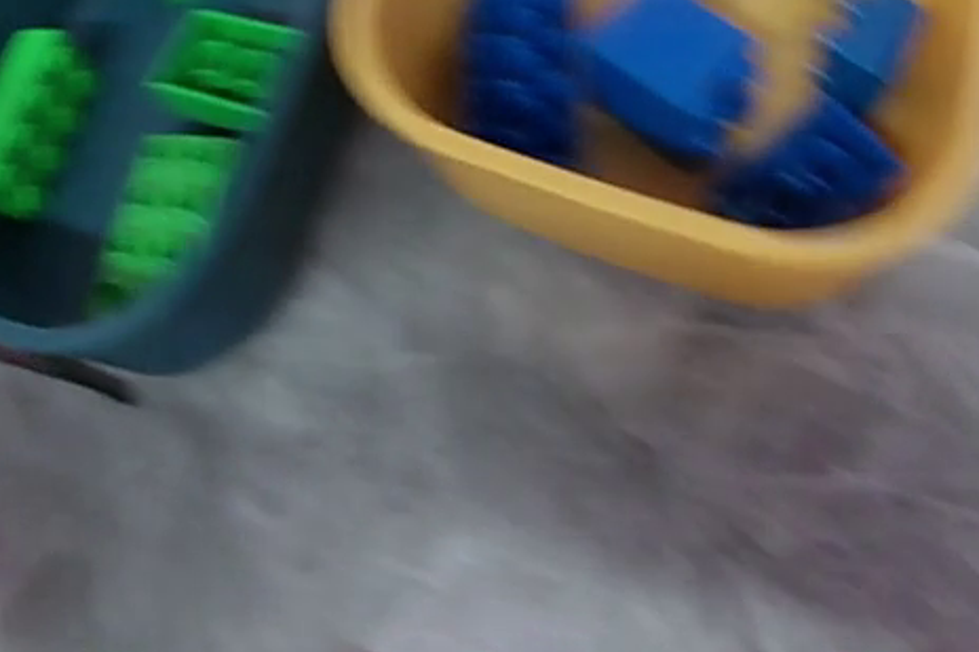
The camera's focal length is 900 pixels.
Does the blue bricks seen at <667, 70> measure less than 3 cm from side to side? Nope.
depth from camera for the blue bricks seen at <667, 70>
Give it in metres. 0.229
